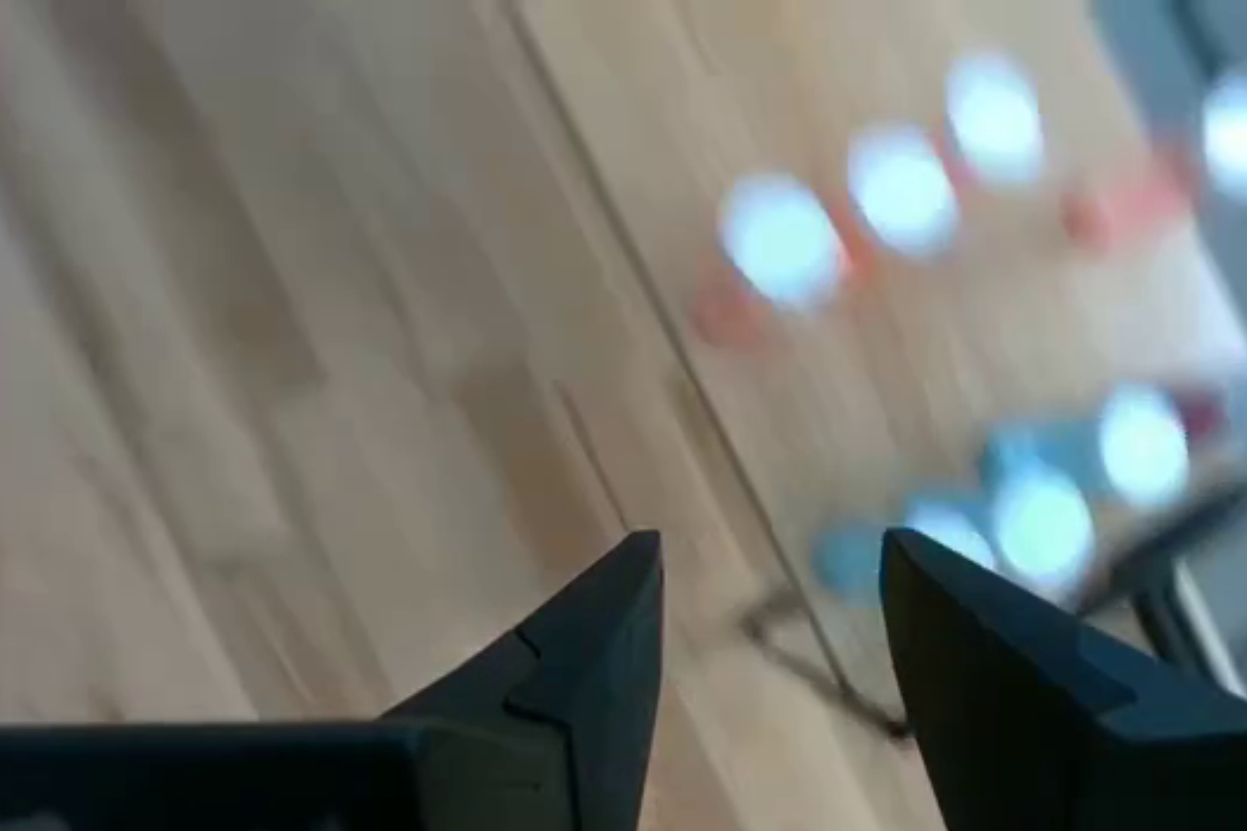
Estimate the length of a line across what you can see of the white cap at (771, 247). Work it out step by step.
Actual span ≈ 2.4 cm
Edges: (742, 270), (824, 209)
Span in pixels = sqrt((824 - 742)^2 + (270 - 209)^2) = 102 px
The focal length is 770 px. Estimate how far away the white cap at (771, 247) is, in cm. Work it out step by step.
Distance = focal length * actual span / span in pixels = 770 * 2.4 / 102 = 18.1 cm
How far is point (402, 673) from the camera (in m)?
0.342
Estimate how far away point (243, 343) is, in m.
0.337
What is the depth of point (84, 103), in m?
0.329
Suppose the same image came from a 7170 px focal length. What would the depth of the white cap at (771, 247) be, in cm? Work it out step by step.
Distance = focal length * actual span / span in pixels = 7170 * 2.4 / 102 = 168.7 cm
